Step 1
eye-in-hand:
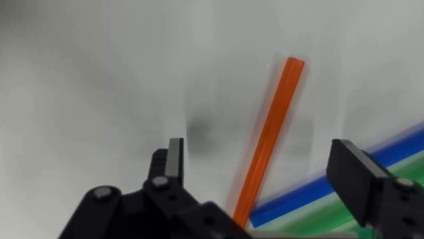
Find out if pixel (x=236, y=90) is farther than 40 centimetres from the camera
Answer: No.
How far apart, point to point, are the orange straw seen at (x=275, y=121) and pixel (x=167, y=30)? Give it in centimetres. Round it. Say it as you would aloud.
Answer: Seven centimetres.
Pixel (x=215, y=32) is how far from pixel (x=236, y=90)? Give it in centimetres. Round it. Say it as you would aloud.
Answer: Three centimetres.
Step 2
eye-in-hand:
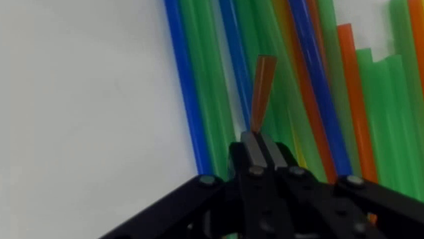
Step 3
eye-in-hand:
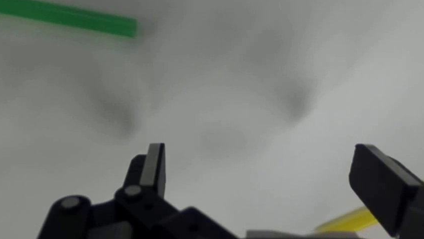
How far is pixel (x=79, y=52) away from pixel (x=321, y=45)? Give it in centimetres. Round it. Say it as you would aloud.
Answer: Eleven centimetres.
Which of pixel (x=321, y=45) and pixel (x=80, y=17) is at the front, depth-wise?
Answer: Pixel (x=80, y=17).
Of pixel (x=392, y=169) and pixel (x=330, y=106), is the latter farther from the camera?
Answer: Yes.
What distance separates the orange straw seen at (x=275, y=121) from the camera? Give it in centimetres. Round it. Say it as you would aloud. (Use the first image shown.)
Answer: Seventeen centimetres.
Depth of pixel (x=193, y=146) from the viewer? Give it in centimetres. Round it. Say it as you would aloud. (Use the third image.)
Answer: Eighteen centimetres.
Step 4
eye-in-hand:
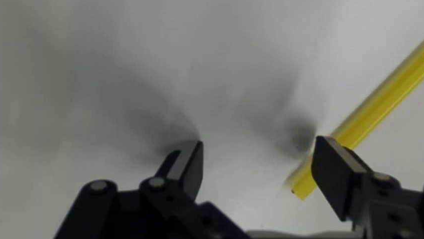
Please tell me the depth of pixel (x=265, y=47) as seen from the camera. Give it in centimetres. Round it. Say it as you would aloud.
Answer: Fifteen centimetres.
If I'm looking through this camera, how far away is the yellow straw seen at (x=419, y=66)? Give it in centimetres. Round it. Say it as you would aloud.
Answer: Sixteen centimetres.
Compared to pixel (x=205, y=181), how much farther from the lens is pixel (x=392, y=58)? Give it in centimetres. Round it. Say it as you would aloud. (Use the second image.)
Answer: Seven centimetres.
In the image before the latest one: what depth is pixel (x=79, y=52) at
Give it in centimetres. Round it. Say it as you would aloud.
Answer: Fifteen centimetres.
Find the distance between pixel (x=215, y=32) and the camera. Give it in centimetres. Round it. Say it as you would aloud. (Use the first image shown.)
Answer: Fifteen centimetres.
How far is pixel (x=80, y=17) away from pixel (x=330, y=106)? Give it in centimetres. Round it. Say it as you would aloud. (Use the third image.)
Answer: Thirteen centimetres.
